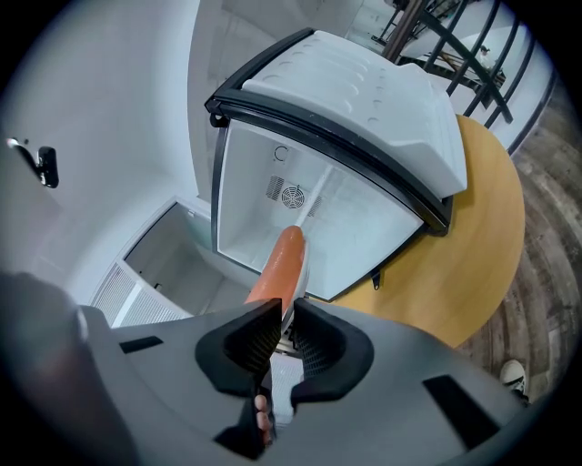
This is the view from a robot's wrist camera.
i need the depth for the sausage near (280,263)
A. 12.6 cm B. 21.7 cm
A
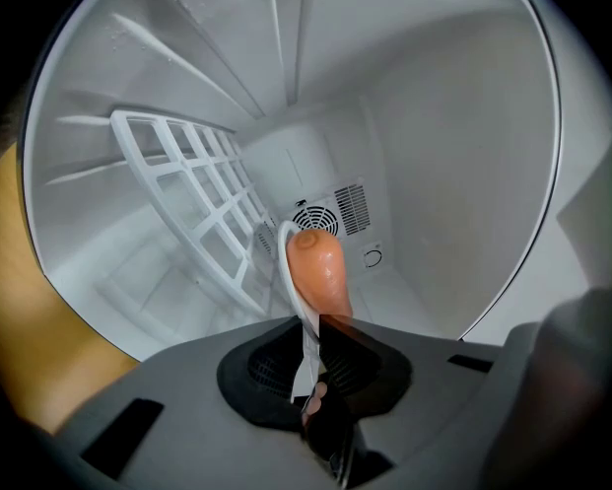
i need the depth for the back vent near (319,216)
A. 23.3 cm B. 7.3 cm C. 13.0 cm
A
